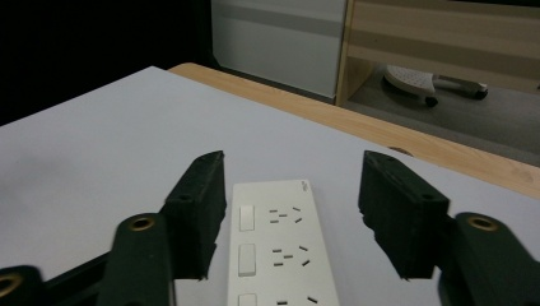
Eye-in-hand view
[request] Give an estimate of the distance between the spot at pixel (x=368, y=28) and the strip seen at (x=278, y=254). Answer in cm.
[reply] 137.2 centimeters
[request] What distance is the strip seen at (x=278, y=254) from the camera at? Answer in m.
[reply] 0.240 meters
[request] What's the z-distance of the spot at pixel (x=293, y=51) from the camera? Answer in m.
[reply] 1.580 meters
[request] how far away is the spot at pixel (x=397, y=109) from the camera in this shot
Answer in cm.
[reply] 162.9 centimeters
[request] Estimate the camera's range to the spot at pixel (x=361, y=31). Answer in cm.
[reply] 135.4 centimeters
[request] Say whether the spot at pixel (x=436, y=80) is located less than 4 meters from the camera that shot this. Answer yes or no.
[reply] Yes
